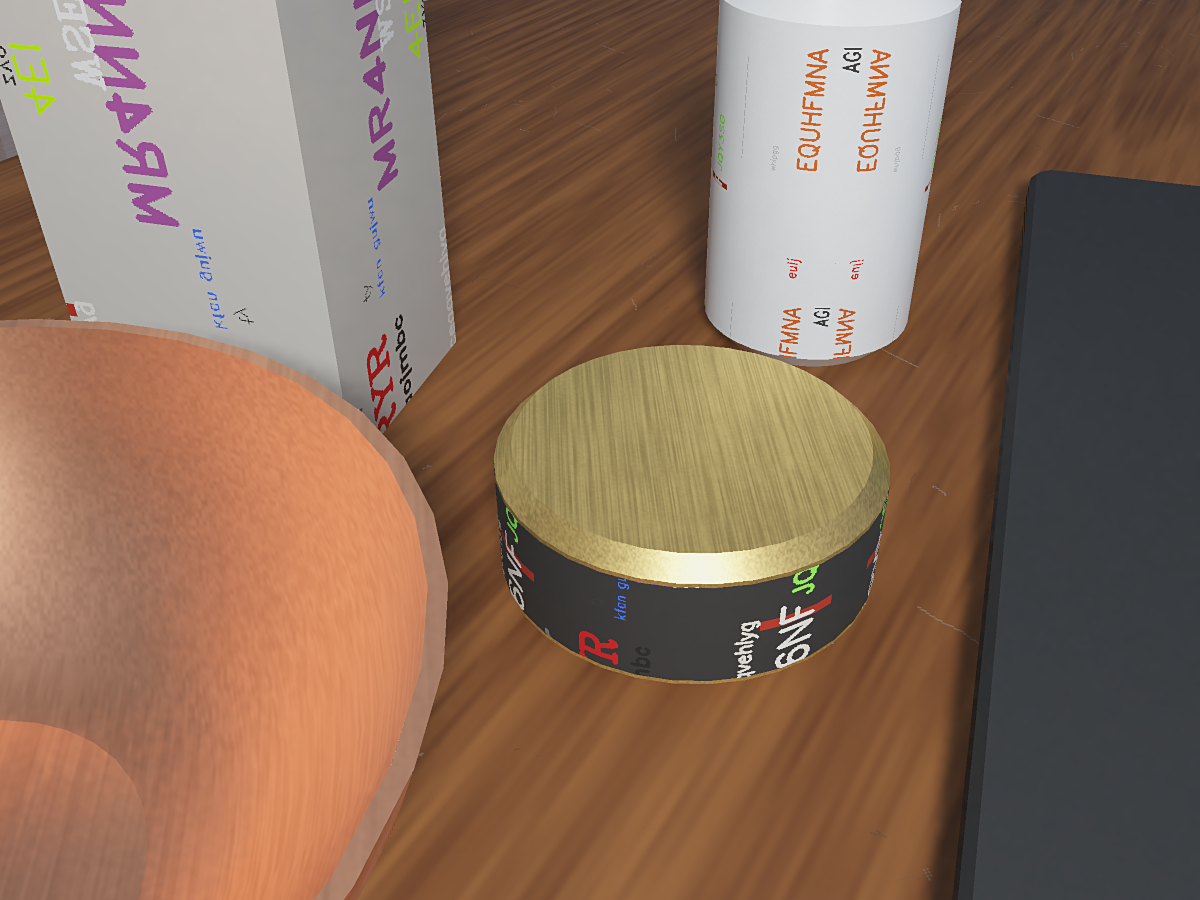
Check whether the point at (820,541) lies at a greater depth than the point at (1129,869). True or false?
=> true
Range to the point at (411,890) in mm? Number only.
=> 195
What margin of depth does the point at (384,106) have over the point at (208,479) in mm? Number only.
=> 47
